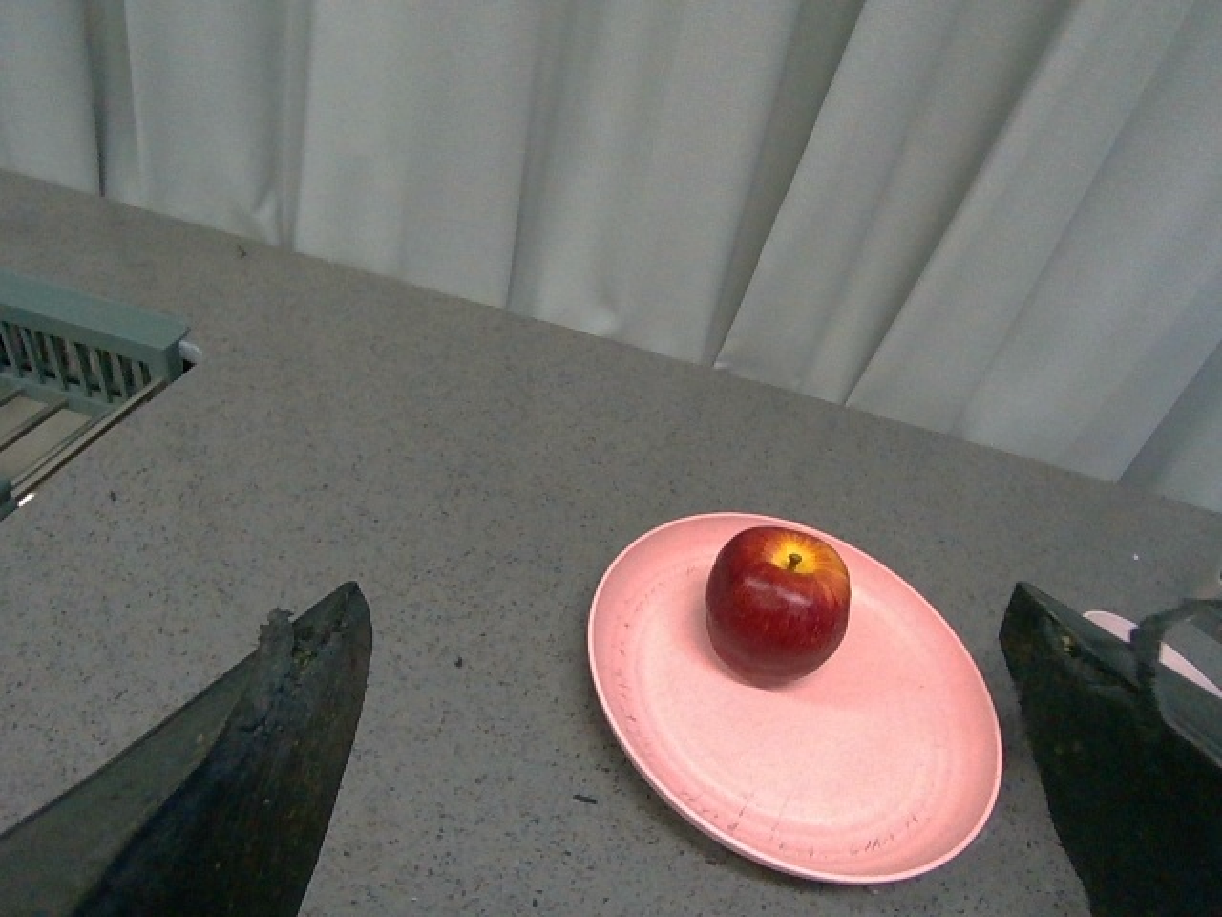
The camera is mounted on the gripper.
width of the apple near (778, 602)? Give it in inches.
2.8 in

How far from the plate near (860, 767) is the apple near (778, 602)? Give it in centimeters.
10.0 cm

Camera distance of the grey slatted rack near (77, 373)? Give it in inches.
23.0 in

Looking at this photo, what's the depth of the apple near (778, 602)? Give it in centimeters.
37.6 cm

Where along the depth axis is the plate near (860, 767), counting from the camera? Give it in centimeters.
39.0 cm

